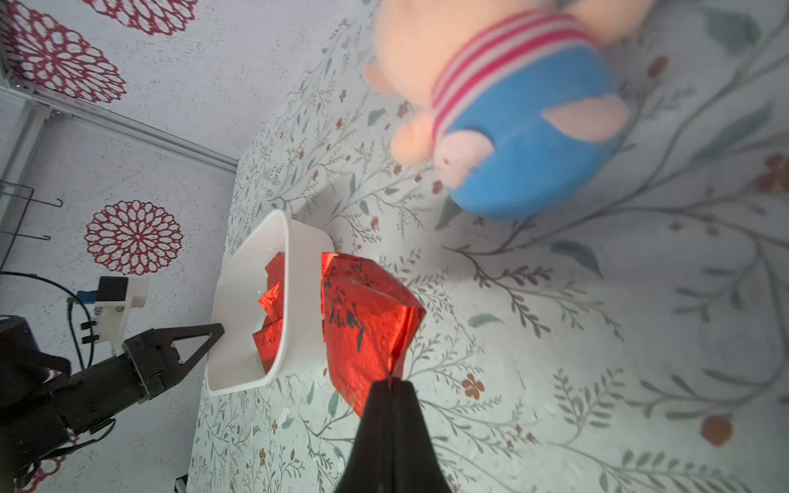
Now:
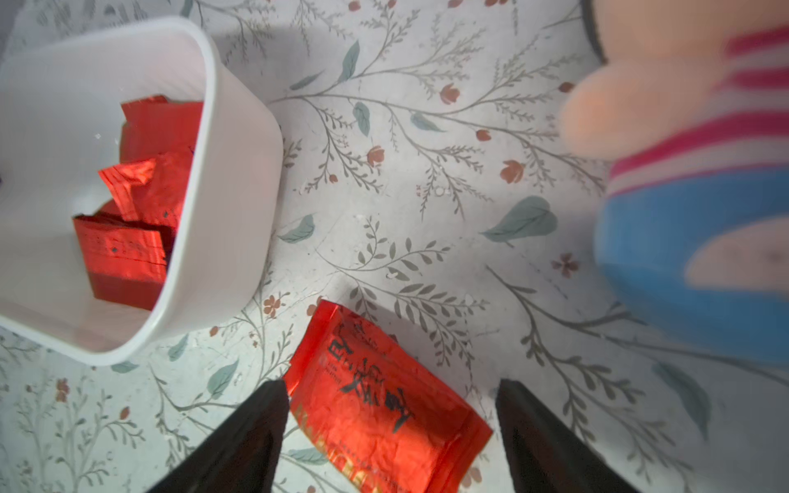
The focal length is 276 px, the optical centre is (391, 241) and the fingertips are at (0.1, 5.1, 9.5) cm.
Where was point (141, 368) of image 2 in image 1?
[295, 419]
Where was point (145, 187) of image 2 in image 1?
[277, 300]
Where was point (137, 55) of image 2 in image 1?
[264, 238]
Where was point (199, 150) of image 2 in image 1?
[286, 267]
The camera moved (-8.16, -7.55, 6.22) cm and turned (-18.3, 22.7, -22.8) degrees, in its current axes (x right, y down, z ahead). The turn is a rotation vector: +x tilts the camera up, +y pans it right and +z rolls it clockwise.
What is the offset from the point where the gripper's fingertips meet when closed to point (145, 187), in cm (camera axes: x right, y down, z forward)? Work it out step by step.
In image 1: (277, 300)
Lens distortion: small, but non-square pixels can throw off triangulation
Depth ≈ 18.0 cm
Right of the camera ≈ -16.1 cm
Down from the camera ≈ -3.3 cm
Offset = (right, down, depth) - fingertips = (-16.1, -3.3, 18.0) - (0.1, 5.1, 9.5) = (-16.2, -8.4, 8.5) cm
Between the fingers? no
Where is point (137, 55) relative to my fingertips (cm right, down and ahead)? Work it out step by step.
In image 1: (264, 238)
Lens distortion: small, but non-square pixels can throw off triangulation
Depth ≈ 18.0 cm
Right of the camera ≈ -16.7 cm
Down from the camera ≈ -11.4 cm
Offset = (right, down, depth) - fingertips = (-16.7, -11.4, 18.0) - (0.1, 5.1, 9.5) = (-16.8, -16.5, 8.5) cm
Between the fingers? no
